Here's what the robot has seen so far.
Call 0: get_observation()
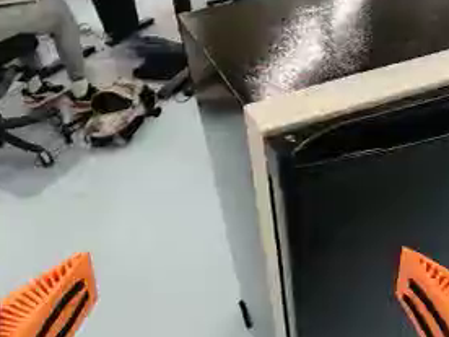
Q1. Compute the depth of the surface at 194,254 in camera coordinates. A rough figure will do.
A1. 128 cm

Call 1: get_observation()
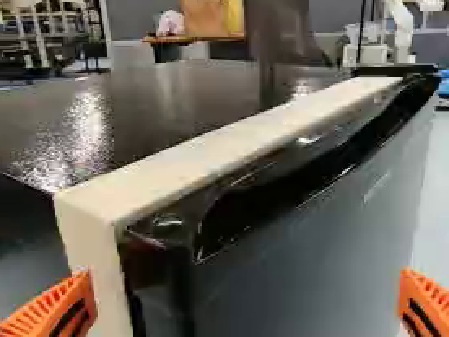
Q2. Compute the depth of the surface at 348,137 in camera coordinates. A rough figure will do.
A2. 30 cm

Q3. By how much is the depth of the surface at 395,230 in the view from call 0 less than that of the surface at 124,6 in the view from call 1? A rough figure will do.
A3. 299 cm

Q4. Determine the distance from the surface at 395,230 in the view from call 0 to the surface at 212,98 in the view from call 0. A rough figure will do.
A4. 27 cm

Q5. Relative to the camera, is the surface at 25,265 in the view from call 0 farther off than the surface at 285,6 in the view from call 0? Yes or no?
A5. yes

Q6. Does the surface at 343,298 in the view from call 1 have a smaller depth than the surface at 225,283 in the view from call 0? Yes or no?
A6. yes

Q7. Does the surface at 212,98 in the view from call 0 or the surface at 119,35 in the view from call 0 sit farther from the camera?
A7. the surface at 119,35 in the view from call 0

